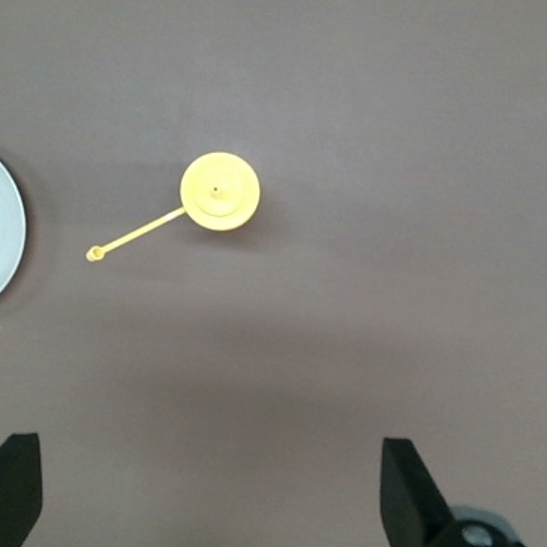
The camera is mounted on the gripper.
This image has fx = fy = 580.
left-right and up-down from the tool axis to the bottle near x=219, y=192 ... 0.5 inches to the left, then 2.5 inches up.
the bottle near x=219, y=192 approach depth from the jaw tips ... 11.7 inches.
